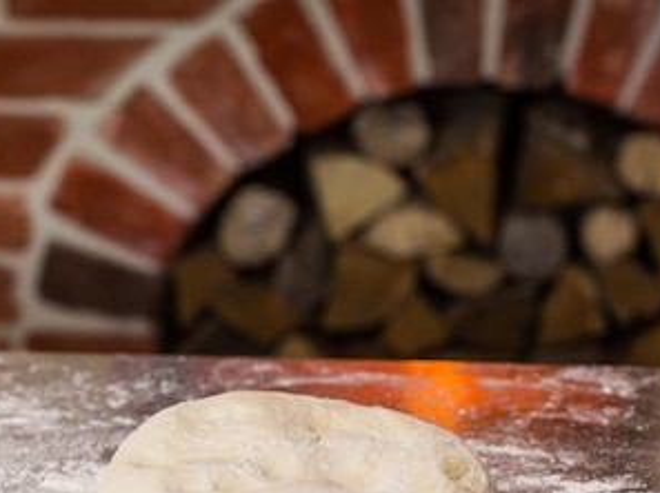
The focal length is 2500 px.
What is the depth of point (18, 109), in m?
2.15
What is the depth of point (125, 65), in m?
2.14
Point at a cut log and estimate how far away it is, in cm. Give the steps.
Position in the image: (465, 163)
Edges: (465, 229), (470, 96)
Span in pixels = sqrt((470 - 465)**2 + (229 - 96)**2) = 133 px
Physical span ~ 11.5 cm
Depth = focal length * physical span / span in pixels = 2500 * 11.5 / 133 = 216.2 cm
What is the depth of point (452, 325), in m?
2.20
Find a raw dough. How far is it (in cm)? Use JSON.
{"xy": [292, 489], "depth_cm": 134.7}
